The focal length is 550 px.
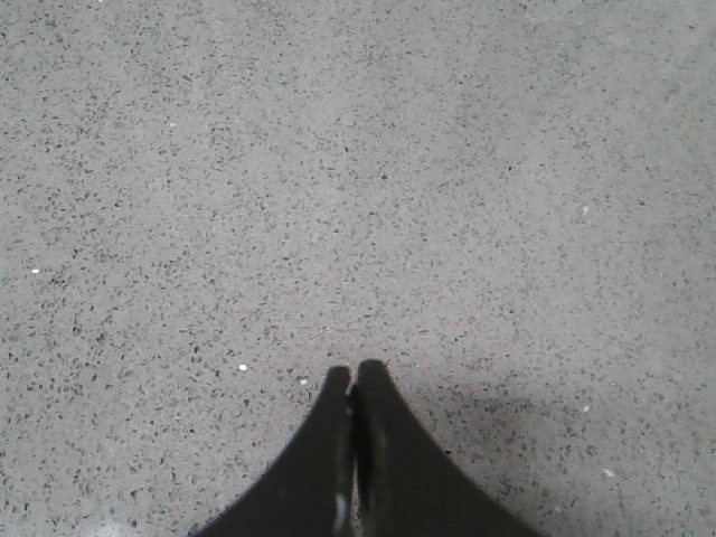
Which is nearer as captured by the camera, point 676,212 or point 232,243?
point 232,243

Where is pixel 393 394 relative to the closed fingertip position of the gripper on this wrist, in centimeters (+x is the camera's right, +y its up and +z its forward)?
(0.4, 0.8, -2.0)

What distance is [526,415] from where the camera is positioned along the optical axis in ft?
0.840

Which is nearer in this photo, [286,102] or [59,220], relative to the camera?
[59,220]

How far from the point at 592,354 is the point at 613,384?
1.7 centimetres

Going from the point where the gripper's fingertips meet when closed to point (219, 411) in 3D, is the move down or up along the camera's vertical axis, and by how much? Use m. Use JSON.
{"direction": "down", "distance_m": 0.036}

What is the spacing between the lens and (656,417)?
26.4 centimetres

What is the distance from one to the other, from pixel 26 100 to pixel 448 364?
0.854 feet

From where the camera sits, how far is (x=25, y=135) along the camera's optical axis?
0.943 feet

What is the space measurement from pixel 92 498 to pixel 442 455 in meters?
0.197

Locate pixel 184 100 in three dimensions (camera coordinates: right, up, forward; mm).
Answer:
(-95, 87, 310)

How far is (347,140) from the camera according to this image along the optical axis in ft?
1.023

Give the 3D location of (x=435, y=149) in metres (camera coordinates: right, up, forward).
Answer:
(0.047, 0.061, 0.317)

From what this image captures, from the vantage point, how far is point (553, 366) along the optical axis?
26.8cm

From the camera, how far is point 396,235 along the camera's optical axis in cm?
28.9

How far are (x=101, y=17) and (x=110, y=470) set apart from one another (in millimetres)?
255

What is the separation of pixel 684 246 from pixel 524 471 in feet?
0.524

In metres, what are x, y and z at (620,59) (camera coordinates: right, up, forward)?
(0.176, 0.129, 0.367)

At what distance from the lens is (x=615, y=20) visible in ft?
1.261

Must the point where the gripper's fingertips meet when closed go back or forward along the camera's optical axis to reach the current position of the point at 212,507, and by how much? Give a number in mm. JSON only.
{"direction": "forward", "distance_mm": 108}

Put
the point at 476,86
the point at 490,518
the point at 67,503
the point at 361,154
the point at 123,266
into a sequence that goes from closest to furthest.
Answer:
the point at 490,518
the point at 67,503
the point at 123,266
the point at 361,154
the point at 476,86

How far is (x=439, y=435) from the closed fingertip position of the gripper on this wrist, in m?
0.144

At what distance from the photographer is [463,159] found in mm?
316

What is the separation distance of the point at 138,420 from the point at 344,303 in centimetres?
10.4

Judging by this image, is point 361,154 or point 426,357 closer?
point 426,357

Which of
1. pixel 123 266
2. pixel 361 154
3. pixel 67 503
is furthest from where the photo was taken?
pixel 361 154

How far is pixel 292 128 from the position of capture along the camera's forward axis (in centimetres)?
31.1
